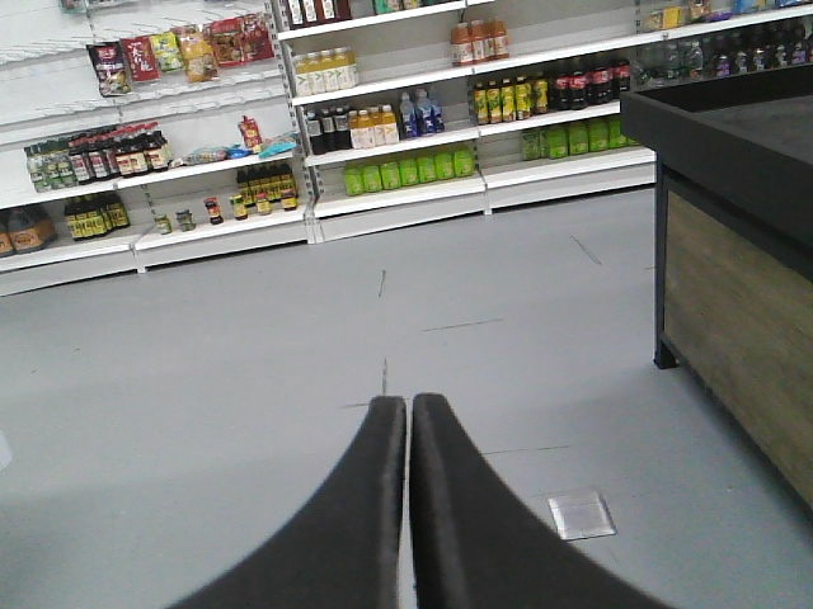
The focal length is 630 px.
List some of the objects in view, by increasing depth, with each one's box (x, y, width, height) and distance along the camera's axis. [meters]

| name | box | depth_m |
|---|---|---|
| white store shelf | [292, 67, 181, 38] | 3.072 |
| orange juice bottle | [380, 104, 20, 41] | 3.133 |
| white store shelf | [479, 100, 141, 37] | 3.133 |
| white store shelf | [116, 150, 177, 40] | 3.170 |
| white store shelf | [305, 122, 174, 44] | 3.184 |
| red snack bag | [121, 36, 39, 46] | 3.237 |
| red snack bag | [243, 13, 31, 49] | 3.258 |
| white store shelf | [481, 147, 174, 43] | 3.271 |
| white store shelf | [135, 204, 170, 47] | 3.335 |
| green jar | [380, 161, 21, 29] | 3.341 |
| green jar | [434, 151, 21, 29] | 3.343 |
| green jar | [399, 159, 21, 28] | 3.345 |
| white store shelf | [315, 175, 170, 43] | 3.348 |
| green bottle | [568, 121, 21, 34] | 3.348 |
| green bottle | [546, 126, 23, 33] | 3.352 |
| green jar | [344, 167, 22, 30] | 3.357 |
| green jar | [417, 156, 20, 28] | 3.360 |
| green jar | [362, 165, 22, 28] | 3.367 |
| white store shelf | [0, 226, 149, 47] | 3.369 |

